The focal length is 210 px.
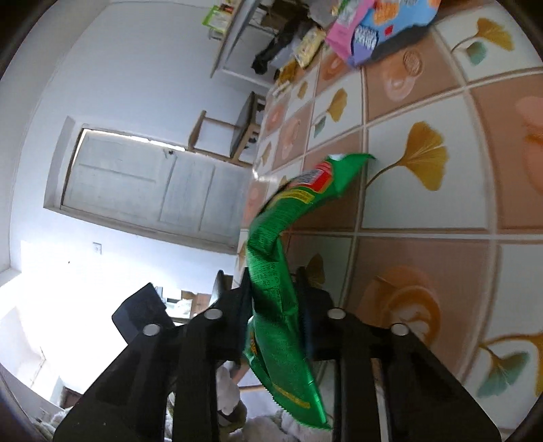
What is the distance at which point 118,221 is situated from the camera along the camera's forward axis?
1.560 metres

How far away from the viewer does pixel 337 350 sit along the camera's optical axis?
6.6cm

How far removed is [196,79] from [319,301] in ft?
6.880

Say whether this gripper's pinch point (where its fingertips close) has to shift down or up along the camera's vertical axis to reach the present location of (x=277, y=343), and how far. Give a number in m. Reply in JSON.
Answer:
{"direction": "down", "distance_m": 0.027}

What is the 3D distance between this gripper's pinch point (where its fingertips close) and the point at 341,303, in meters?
0.057

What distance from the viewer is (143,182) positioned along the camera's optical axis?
164.1 centimetres

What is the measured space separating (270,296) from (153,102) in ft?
6.809

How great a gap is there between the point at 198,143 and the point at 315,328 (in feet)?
5.379

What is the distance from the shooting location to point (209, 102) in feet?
5.157

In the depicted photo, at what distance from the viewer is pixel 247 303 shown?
9.7 centimetres

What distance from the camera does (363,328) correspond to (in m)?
0.070

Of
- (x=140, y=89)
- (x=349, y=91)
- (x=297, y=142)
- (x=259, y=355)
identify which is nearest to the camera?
(x=259, y=355)

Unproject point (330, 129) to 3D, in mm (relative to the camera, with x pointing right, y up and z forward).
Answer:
(59, 107, 216)

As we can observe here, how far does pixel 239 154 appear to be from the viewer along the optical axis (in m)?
1.259

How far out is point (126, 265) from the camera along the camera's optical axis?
149.8 cm

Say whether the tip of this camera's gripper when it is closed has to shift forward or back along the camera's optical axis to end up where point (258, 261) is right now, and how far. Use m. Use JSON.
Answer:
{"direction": "back", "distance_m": 0.022}

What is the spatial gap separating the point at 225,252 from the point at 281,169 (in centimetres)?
164.1

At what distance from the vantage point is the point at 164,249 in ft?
5.275

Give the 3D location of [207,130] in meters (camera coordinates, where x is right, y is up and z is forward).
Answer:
(-0.547, 0.725, 1.447)

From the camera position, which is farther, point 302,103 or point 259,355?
point 302,103

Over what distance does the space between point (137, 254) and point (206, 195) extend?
864mm

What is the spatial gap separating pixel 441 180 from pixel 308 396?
150mm

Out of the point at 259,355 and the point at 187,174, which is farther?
the point at 187,174

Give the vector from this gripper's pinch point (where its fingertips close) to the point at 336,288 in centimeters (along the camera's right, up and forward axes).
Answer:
(4.6, -1.5, 2.9)

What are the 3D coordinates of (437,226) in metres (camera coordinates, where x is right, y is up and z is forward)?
(0.091, -0.001, 0.094)

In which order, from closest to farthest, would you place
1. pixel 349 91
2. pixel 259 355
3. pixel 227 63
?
1. pixel 259 355
2. pixel 349 91
3. pixel 227 63

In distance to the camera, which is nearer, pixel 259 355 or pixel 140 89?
pixel 259 355
